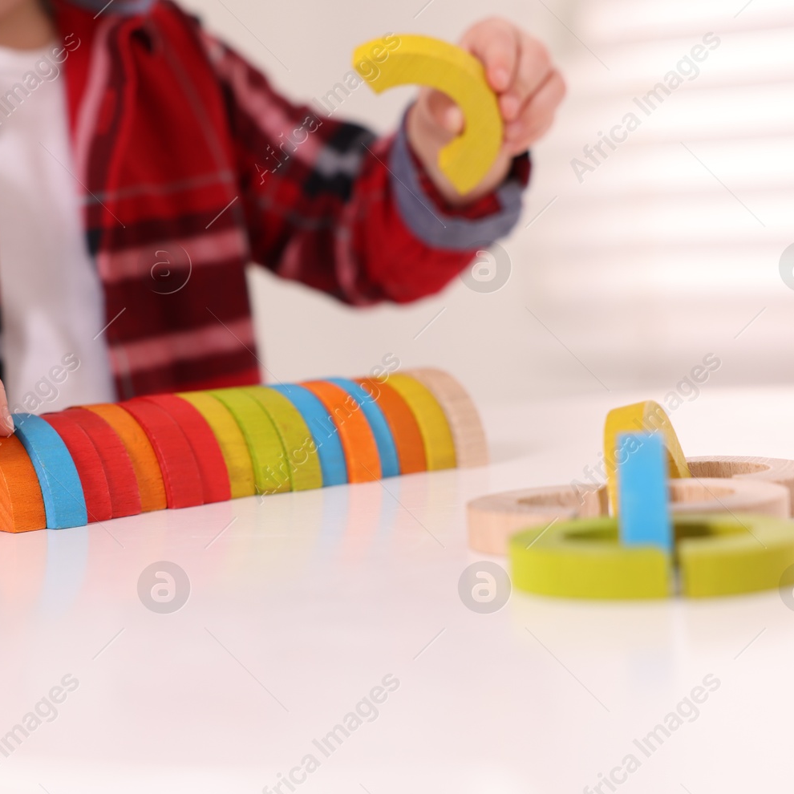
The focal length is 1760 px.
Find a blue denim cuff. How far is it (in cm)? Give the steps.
Location: (438, 220)
Endpoints: (392, 180), (506, 235)
Size in the image = √((506 − 392)² + (235 − 180)²) = 127 px
True size ≈ 6.6 cm
Depth = focal length × true size / size in the image = 1760 × 6.6 / 127 = 91.5 cm
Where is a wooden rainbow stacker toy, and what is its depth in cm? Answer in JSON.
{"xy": [217, 449], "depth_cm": 70.3}
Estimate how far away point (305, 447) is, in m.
0.723
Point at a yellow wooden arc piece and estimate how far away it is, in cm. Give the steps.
Location: (450, 83)
Endpoints: (388, 36), (497, 160)
Size in the image = √((497 − 388)² + (160 − 36)²) = 165 px
True size ≈ 7.1 cm
Depth = focal length × true size / size in the image = 1760 × 7.1 / 165 = 75.7 cm
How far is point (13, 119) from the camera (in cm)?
95.7
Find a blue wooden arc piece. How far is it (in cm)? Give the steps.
Location: (53, 472)
Endpoints: (29, 413), (74, 525)
Size in the image = √((74 − 29)² + (525 − 413)²) = 121 px
True size ≈ 4.5 cm
Depth = focal length × true size / size in the image = 1760 × 4.5 / 121 = 65.5 cm
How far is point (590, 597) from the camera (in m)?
0.512
